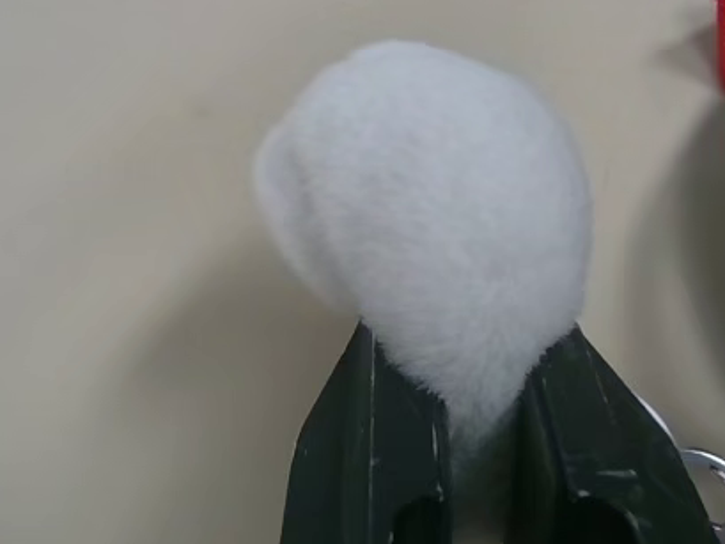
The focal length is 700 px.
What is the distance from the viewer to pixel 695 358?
0.461 ft

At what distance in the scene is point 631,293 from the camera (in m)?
0.148

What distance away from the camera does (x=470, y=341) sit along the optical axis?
0.068m

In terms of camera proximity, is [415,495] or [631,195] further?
[631,195]

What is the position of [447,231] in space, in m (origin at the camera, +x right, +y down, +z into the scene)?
(0.009, -0.004, 0.070)

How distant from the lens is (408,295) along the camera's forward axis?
0.070 m

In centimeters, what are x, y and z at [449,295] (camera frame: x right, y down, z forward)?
(0.9, 0.2, 6.9)

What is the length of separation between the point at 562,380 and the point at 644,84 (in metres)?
0.127

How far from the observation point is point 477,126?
0.241 feet

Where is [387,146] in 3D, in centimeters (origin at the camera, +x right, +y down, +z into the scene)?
(0.3, -1.3, 7.4)

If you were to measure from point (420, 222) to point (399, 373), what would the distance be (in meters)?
0.015

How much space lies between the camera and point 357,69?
82 millimetres

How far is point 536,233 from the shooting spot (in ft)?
0.235

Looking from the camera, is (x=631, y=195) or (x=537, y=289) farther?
(x=631, y=195)

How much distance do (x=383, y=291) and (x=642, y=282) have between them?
0.320 ft

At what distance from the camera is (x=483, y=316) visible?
6.9 centimetres

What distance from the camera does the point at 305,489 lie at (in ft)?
0.209

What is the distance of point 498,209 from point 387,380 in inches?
0.81

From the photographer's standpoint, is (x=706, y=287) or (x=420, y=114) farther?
(x=706, y=287)

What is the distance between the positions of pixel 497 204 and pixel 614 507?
0.101ft
